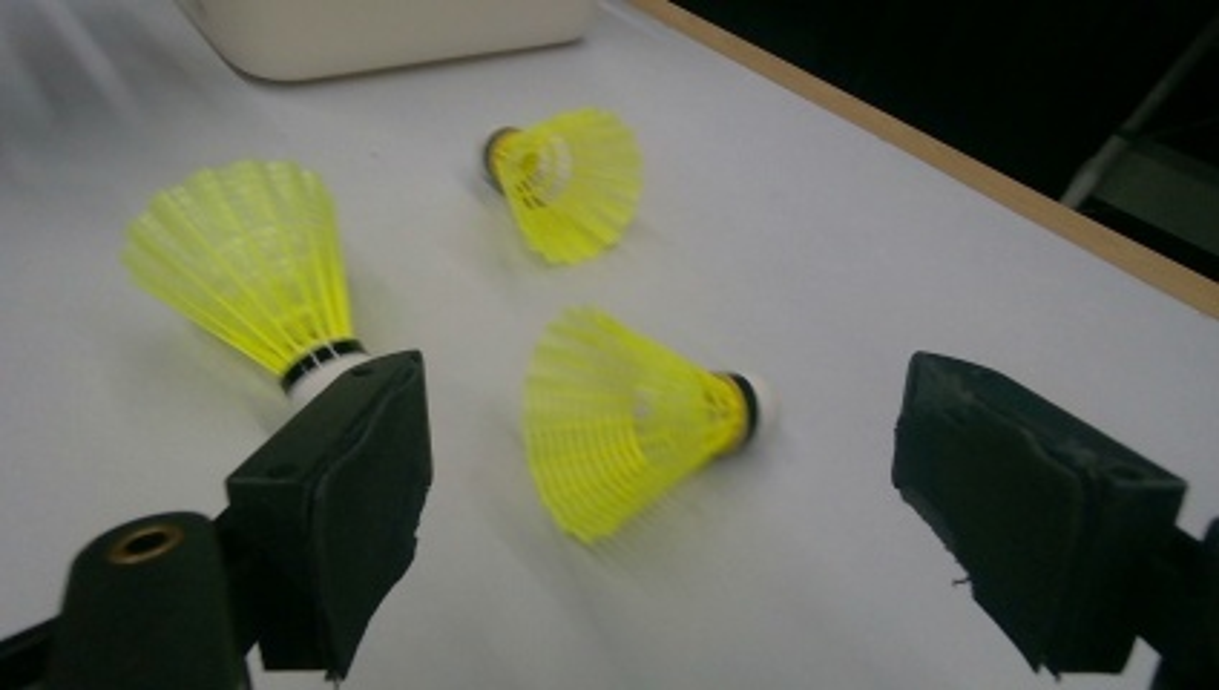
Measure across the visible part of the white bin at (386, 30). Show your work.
Physical span ≈ 21.7 cm
Edges: (208, 41), (573, 41)
Span in the image = 573 - 208 = 365 px
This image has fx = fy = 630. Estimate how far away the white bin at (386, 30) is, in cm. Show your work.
Depth = focal length * physical span / span in the image = 630 * 21.7 / 365 = 37.5 cm
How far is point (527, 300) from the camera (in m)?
0.25
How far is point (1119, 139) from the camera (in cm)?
132.9
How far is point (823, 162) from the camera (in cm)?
38.2
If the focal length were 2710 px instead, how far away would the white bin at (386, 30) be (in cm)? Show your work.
Depth = focal length * physical span / span in the image = 2710 * 21.7 / 365 = 161.1 cm
